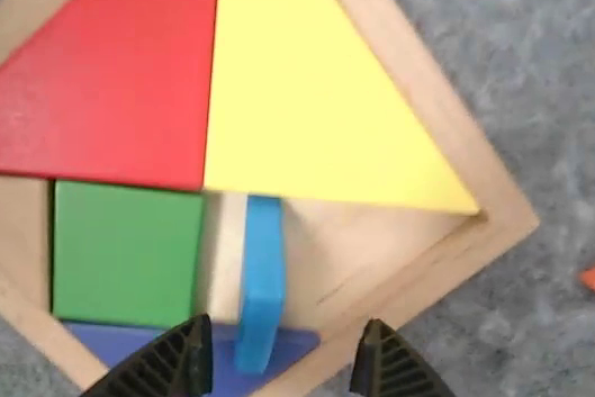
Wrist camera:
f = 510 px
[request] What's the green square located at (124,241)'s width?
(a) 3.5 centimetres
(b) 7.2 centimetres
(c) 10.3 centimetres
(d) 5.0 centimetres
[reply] a
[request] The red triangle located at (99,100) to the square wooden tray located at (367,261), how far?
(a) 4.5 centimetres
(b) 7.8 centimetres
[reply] b
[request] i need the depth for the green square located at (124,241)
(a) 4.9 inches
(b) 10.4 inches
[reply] a
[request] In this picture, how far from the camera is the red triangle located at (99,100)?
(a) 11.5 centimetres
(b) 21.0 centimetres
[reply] a
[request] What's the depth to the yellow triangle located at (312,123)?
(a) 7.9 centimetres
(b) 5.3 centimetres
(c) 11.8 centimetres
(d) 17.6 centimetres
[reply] c
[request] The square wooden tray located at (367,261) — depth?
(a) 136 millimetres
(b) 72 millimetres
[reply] a
